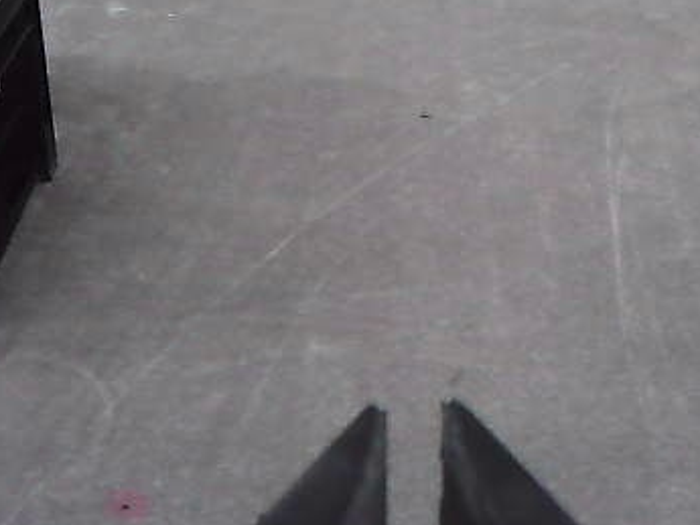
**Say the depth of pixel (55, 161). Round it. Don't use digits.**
thirty-eight centimetres

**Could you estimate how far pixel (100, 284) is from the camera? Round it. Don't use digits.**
thirty-three centimetres

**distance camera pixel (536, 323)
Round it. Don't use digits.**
thirty-three centimetres

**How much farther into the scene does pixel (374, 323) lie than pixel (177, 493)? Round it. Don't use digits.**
six centimetres

